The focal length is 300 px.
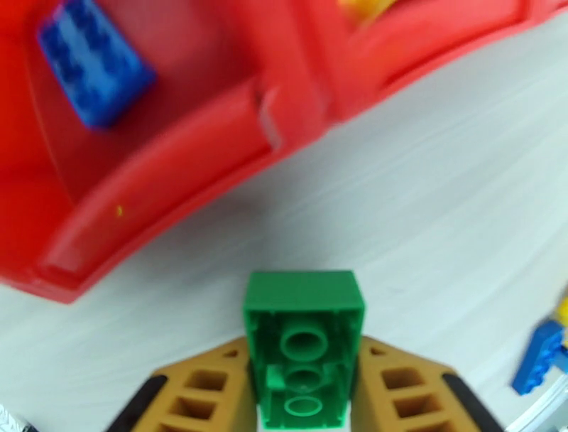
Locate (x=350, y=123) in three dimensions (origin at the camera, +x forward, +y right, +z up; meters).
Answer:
(0.114, 0.021, 0.033)

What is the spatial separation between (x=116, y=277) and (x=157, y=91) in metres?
0.084

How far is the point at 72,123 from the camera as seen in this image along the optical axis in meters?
0.099

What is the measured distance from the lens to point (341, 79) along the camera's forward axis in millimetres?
69

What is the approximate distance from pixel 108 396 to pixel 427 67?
0.237 meters

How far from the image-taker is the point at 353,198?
12.0 cm

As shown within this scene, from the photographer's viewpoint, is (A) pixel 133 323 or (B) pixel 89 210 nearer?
(B) pixel 89 210

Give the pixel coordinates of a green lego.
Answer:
[304, 333]

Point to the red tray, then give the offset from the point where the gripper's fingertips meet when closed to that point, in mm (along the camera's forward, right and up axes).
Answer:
(162,199), offset (-13, -40, 51)

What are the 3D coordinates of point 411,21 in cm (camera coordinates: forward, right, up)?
(6.5, 3.2, 5.1)

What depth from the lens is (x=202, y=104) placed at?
105 millimetres

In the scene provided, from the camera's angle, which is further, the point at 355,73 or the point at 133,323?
the point at 133,323

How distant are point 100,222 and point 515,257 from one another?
0.199 metres

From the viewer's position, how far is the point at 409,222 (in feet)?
0.408

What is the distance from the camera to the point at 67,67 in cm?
7.7

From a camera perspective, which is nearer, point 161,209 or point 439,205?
point 161,209

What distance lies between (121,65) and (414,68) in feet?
0.322

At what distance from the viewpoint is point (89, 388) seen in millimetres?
125

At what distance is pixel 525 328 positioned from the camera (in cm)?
15.2
